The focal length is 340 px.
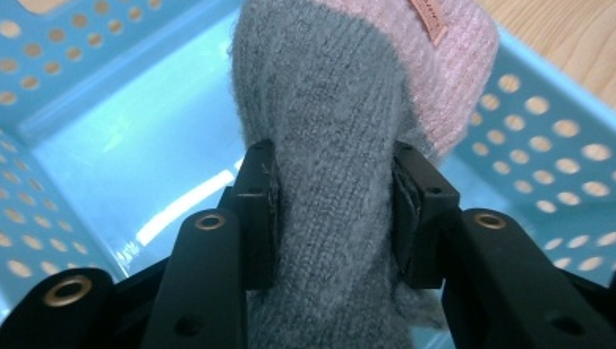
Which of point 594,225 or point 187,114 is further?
point 187,114

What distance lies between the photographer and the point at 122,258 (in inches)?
7.46

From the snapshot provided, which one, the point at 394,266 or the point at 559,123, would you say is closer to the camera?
the point at 394,266

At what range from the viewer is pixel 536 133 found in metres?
0.158

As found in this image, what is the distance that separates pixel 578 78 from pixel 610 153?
13.1 cm

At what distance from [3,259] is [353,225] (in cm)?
12.9

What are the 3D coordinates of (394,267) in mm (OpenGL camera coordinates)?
(21, -23, -85)

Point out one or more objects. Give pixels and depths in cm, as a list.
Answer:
- basket [90, 142]: 21.0 cm
- fuzzy knitted sock [343, 142]: 7.8 cm

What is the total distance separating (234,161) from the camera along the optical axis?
21.0 centimetres

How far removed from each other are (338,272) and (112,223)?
6.63 inches

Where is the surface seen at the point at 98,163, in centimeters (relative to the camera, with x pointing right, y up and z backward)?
(-12.7, 0.7, -20.6)

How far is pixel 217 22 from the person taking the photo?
9.56 inches

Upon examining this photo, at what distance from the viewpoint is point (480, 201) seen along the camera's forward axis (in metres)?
0.205

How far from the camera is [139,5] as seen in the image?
212 mm

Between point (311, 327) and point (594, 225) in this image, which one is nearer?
point (311, 327)

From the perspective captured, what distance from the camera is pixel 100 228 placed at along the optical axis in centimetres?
19.4

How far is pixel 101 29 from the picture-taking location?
0.674ft

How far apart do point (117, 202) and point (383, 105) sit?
17.8 centimetres
